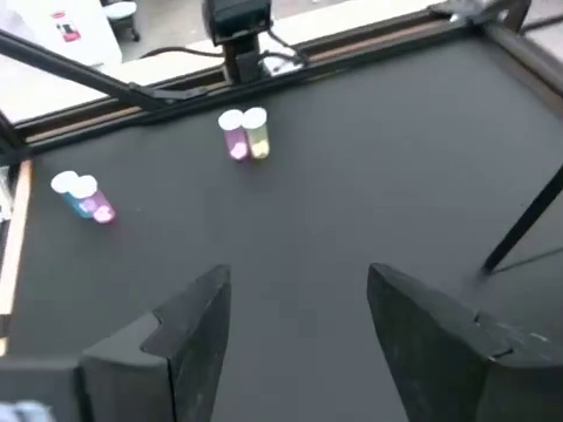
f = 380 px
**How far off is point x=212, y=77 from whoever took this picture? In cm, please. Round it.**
59 centimeters.

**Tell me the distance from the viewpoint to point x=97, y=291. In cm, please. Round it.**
40 centimeters.

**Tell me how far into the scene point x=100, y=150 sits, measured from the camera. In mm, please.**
532 millimeters.

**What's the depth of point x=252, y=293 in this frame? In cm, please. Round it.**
38 centimeters.

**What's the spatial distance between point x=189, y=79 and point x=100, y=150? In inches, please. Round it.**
7 inches.

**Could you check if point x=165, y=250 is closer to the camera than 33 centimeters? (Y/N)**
N.

